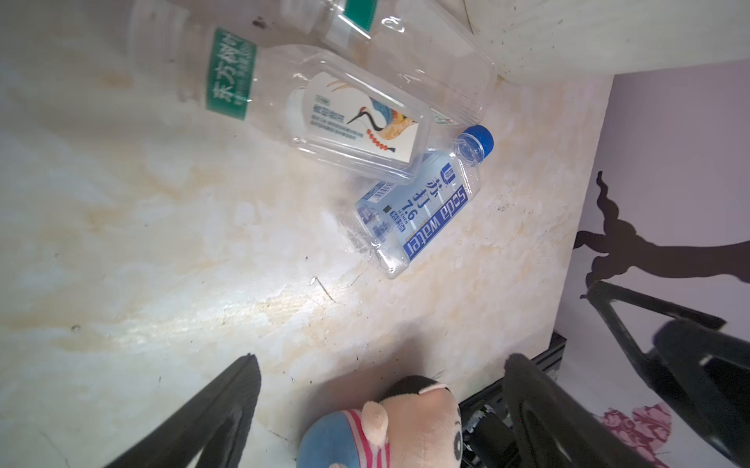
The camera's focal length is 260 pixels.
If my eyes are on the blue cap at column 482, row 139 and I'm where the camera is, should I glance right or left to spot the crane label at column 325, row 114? left
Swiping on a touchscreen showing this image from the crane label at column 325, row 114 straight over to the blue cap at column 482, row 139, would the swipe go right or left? right
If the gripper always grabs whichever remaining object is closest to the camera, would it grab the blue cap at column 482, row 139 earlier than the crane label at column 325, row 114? no
